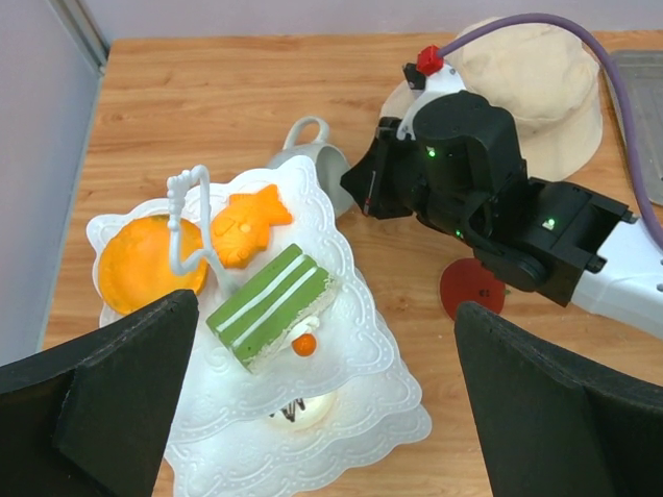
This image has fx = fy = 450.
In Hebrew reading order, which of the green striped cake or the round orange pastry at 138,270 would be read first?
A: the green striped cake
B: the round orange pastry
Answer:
A
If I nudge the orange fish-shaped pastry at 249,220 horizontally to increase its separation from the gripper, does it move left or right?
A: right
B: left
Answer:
B
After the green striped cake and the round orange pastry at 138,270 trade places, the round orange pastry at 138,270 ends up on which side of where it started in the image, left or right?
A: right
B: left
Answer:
A
